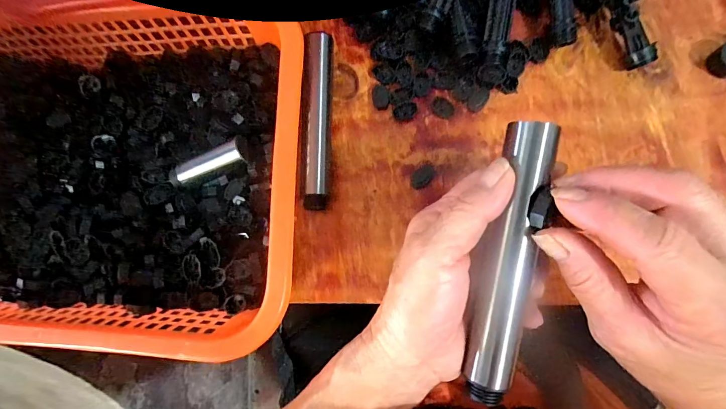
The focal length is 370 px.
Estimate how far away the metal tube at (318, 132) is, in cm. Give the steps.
Endpoints: (318, 31), (315, 210)
True size ≈ 15.4 cm
Size in the image = √((318 − 315)² + (210 − 31)²) = 179 px
Depth = focal length × true size ÷ size in the image = 370 × 15.4 ÷ 179 = 31.8 cm
